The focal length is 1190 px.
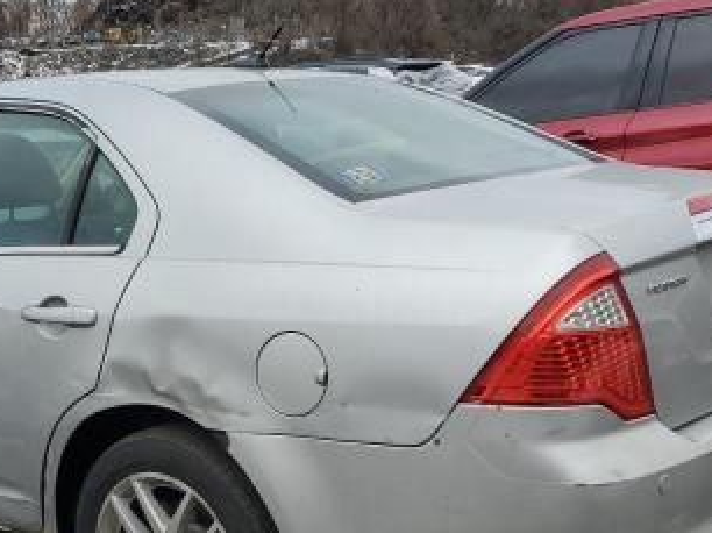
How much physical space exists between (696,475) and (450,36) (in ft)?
176

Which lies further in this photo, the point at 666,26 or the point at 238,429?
the point at 666,26

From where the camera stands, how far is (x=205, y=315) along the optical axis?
2.66 meters

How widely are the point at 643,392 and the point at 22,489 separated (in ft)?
5.39

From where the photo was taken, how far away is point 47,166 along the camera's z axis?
127 inches

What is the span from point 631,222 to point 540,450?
568 millimetres

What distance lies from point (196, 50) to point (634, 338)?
4216cm

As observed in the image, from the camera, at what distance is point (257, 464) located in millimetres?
2571

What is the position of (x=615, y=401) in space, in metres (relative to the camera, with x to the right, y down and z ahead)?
(0.51, 0.27, 2.43)

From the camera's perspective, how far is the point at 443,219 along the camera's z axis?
2.64m

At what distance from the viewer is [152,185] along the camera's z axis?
2943mm

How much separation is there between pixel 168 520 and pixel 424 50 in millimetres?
51775

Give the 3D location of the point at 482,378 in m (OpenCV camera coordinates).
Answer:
(0.25, 0.22, 2.37)

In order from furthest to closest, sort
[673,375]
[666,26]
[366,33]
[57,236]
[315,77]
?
[366,33] > [666,26] > [315,77] > [57,236] > [673,375]

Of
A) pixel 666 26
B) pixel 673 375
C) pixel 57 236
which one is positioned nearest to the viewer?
pixel 673 375

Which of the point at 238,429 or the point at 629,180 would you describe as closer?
the point at 238,429

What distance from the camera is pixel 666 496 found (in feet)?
8.07

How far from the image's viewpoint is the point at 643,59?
6082mm

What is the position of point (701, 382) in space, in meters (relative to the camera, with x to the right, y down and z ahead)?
(0.74, 0.25, 2.65)

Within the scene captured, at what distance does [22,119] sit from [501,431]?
1759mm

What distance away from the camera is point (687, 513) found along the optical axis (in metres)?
2.53

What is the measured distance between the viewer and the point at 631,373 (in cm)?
246

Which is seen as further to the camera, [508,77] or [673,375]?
[508,77]
